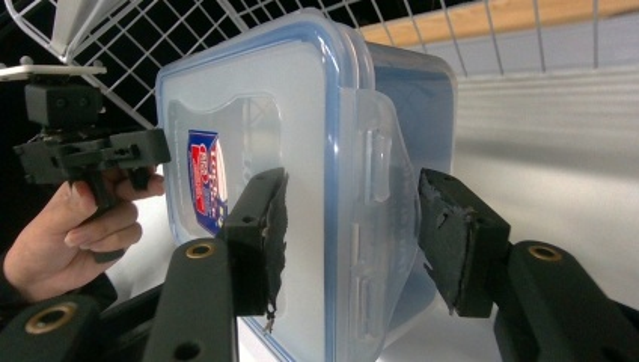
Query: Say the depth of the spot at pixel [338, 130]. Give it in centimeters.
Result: Approximately 8.0 centimeters.
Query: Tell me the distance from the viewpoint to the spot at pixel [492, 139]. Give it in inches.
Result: The camera is 7.8 inches from the spot at pixel [492, 139].
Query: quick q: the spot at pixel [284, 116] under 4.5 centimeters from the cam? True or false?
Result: False.
